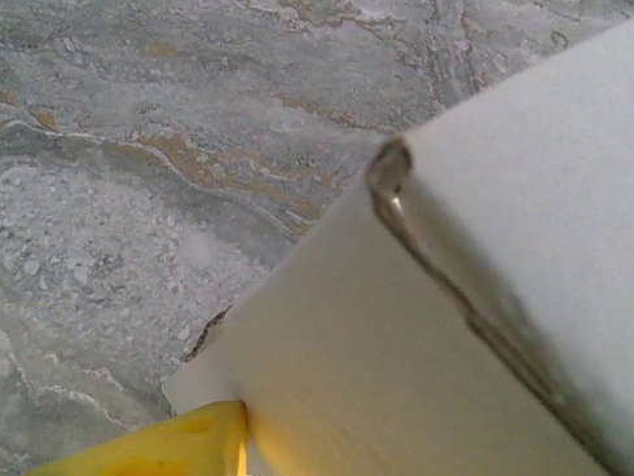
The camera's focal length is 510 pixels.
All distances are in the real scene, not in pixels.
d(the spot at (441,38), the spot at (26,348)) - 0.22 m.
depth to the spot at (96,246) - 0.14 m.
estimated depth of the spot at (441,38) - 0.25 m.
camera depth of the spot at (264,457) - 0.09 m.
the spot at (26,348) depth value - 0.13 m.
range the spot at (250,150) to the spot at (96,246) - 0.06 m.
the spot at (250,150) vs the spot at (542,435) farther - The spot at (250,150).
